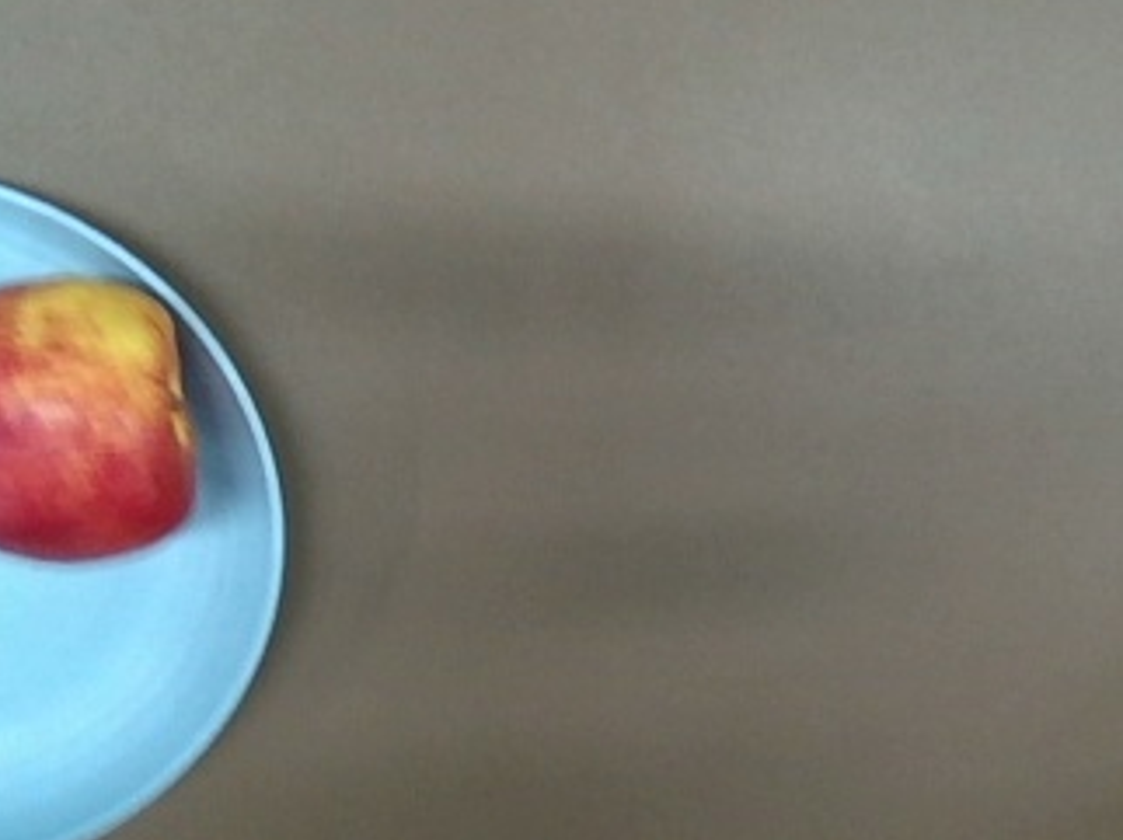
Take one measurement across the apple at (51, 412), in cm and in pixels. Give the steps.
Physical span ≈ 7.0 cm
Endpoints: (31, 285), (76, 560)
Span in pixels = √((76 - 31)² + (560 - 285)²) = 279 px
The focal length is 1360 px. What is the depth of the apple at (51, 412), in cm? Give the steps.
Depth = focal length · physical span / span in pixels = 1360 · 7.0 / 279 = 34.1 cm
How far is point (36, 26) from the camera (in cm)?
36.3
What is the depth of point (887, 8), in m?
0.45
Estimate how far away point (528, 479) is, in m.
0.45
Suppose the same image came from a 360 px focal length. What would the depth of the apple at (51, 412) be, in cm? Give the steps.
Depth = focal length · physical span / span in pixels = 360 · 7.0 / 279 = 9.0 cm
